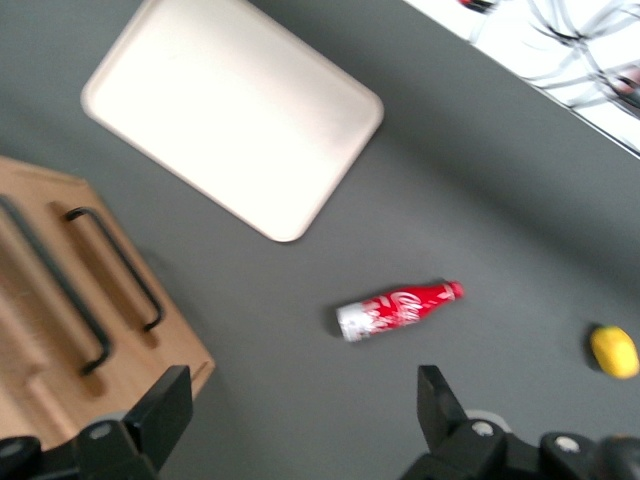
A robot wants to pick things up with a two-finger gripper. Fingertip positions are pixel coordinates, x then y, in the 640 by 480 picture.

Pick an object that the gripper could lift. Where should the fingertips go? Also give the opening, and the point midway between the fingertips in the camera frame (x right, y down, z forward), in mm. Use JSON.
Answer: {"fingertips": [[391, 280], [397, 332]], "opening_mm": 81, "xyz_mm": [108, 102, 595]}

